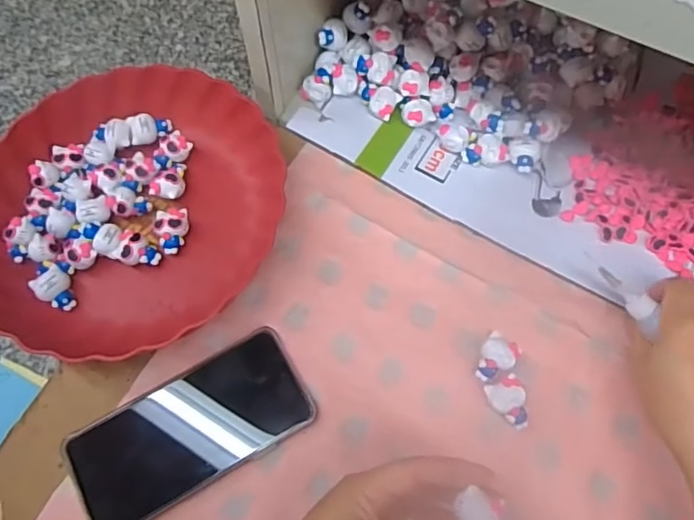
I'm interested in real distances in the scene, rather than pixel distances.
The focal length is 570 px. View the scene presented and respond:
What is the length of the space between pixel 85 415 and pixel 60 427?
19 millimetres

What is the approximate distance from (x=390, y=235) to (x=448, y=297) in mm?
68

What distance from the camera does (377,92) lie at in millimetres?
471

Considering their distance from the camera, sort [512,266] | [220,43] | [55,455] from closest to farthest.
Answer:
[55,455] → [512,266] → [220,43]

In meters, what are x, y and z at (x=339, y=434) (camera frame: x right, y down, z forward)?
(-0.005, 0.121, 0.398)

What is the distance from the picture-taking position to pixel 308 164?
1.575 feet

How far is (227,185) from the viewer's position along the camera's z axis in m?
0.47

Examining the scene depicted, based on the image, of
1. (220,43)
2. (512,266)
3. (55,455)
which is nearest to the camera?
(55,455)

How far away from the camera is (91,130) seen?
0.48 m

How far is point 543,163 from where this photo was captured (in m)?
0.47

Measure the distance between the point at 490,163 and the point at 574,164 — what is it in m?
0.07

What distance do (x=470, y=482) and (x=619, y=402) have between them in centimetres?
15.1

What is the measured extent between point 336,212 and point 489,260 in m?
0.13

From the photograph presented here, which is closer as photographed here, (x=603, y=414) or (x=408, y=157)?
(x=603, y=414)

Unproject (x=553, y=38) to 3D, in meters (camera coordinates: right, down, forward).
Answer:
(0.178, -0.192, 0.486)

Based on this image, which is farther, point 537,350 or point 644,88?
point 644,88

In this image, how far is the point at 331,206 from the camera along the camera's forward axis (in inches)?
18.55

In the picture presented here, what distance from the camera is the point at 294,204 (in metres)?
0.47

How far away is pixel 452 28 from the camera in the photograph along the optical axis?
441mm

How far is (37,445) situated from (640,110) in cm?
54.3

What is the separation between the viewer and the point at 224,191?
0.47m

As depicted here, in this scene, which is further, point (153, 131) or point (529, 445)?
point (153, 131)

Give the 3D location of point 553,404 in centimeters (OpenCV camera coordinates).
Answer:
(14.6, 10.2, 40.8)
